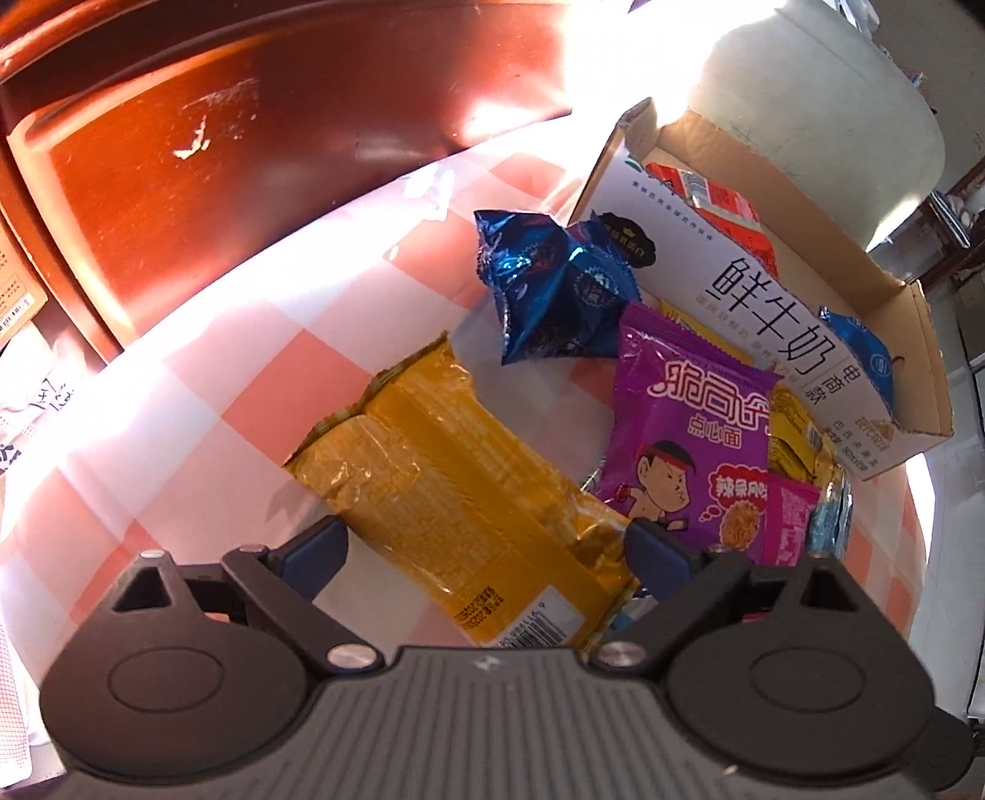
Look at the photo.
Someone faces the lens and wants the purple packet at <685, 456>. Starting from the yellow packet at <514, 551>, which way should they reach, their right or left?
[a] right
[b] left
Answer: b
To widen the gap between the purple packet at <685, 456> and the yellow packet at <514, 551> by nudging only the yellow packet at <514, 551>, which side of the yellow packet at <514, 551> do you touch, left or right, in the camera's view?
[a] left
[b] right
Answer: b
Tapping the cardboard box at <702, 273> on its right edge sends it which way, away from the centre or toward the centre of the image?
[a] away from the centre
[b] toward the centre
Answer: b
